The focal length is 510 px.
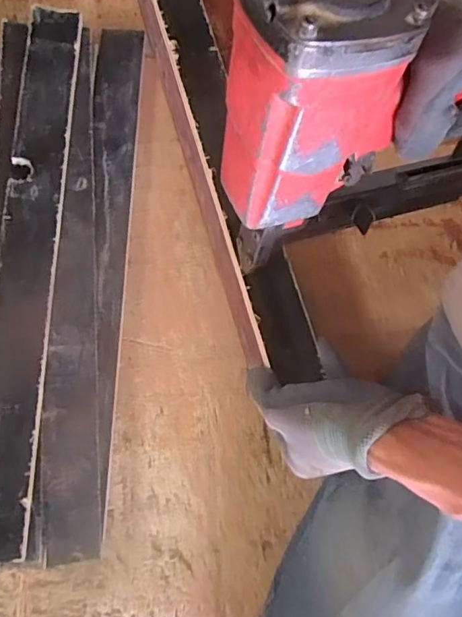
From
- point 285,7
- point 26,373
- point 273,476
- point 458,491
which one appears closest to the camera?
point 285,7

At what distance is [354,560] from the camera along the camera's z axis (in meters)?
0.389

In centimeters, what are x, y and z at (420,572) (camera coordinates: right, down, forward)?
(13.1, 18.2, 36.9)

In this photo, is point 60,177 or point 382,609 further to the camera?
point 60,177

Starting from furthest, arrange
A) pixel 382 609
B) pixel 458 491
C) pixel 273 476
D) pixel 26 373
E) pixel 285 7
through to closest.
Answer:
1. pixel 273 476
2. pixel 26 373
3. pixel 382 609
4. pixel 458 491
5. pixel 285 7

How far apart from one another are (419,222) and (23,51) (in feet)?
1.413

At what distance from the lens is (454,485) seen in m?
0.302

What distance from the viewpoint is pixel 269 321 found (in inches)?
16.98

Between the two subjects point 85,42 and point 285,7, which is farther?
point 85,42

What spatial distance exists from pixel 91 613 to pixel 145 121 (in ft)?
1.521

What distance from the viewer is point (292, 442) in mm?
372

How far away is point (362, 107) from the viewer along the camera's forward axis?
9.99 inches

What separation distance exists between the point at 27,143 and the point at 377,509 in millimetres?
426

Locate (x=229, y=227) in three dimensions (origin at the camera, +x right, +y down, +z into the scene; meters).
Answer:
(-0.002, -0.071, 0.440)

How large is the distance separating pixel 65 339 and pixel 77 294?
0.042 meters

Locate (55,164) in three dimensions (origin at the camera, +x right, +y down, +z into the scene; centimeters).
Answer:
(-16.3, -13.4, 45.7)

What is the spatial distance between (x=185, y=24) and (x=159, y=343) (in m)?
0.311

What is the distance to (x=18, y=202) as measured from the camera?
0.441 meters

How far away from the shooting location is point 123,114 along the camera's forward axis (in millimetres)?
485

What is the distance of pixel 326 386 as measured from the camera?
372 millimetres

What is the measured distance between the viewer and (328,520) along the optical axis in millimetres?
411

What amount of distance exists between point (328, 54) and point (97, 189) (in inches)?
12.04
